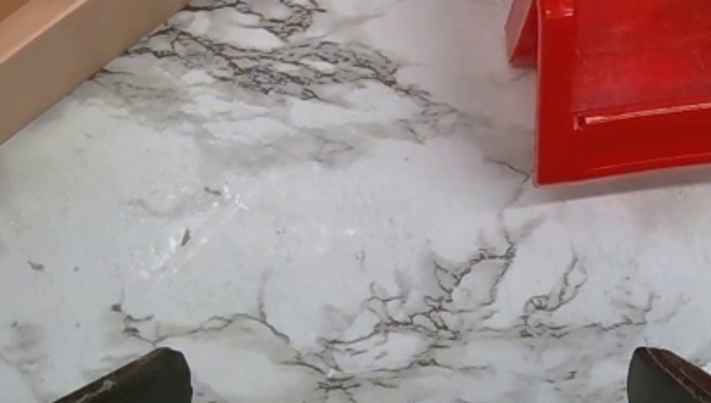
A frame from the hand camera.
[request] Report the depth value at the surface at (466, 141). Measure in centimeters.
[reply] Roughly 28.3 centimeters.
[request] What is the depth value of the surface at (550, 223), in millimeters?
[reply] Roughly 276 millimeters.
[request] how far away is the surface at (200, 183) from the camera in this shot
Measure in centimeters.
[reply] Roughly 29.0 centimeters.
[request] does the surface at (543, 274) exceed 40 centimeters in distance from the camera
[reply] No.
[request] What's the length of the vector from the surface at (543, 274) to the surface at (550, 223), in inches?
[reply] Roughly 0.8 inches.
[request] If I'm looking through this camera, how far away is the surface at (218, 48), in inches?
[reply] Roughly 11.6 inches.
